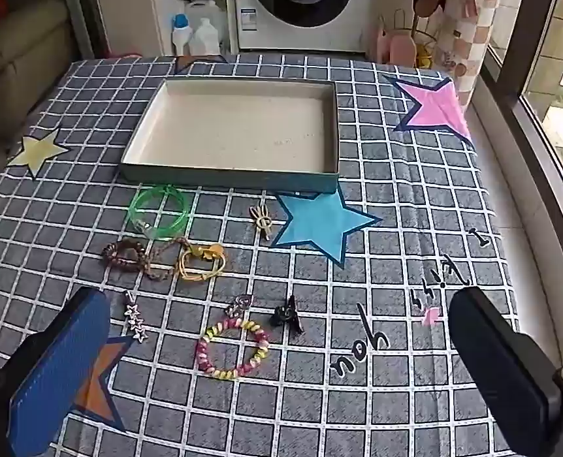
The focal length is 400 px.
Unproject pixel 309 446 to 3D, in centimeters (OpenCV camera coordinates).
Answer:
(2.6, 20.8, 34.1)

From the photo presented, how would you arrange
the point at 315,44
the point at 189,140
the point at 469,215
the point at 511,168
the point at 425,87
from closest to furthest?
the point at 469,215
the point at 189,140
the point at 425,87
the point at 511,168
the point at 315,44

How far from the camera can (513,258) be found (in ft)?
3.66

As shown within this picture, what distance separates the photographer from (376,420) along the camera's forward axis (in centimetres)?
35.3

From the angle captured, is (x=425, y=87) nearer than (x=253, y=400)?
No

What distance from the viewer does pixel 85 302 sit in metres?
0.10

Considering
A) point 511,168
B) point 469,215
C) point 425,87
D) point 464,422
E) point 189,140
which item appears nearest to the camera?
point 464,422

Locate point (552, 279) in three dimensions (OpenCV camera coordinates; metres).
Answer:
(0.795, 0.177, 0.989)

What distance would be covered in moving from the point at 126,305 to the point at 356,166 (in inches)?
13.78

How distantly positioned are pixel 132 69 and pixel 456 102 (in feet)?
2.05

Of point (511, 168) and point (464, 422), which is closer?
point (464, 422)

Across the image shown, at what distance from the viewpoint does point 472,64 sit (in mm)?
1174

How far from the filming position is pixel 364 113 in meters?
0.62

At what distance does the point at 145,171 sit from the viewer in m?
0.51

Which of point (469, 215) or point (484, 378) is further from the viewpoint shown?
point (469, 215)

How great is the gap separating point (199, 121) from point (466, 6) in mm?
962

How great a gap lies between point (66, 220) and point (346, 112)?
1.495ft

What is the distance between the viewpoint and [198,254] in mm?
460

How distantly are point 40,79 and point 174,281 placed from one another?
1.31 metres

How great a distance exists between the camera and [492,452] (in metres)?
0.32

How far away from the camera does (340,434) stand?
0.35m

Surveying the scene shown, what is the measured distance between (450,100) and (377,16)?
111.8cm

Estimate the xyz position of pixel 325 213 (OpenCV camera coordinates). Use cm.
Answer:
(5.5, -1.8, 50.2)
